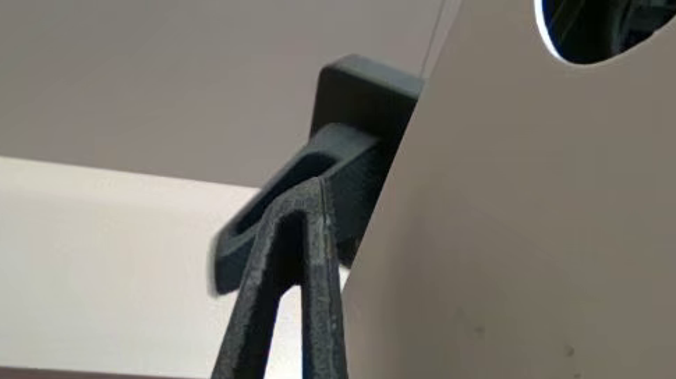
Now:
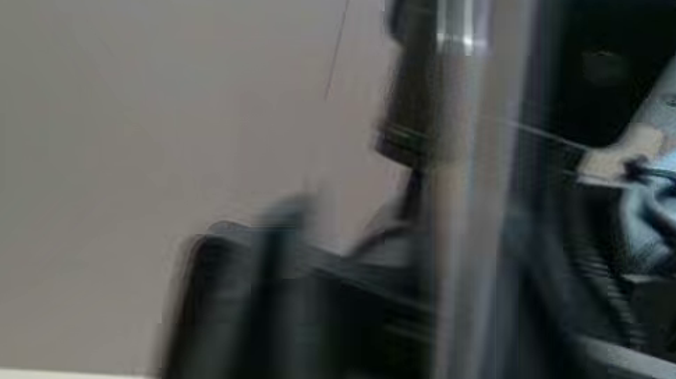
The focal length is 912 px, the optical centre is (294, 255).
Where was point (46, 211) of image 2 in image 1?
[191, 25]
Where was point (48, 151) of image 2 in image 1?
out of view
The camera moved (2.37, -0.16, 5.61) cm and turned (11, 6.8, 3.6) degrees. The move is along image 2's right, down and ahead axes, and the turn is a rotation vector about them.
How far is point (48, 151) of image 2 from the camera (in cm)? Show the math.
In image 1: out of view, so can't triangulate
Estimated depth ≈ 112.0 cm
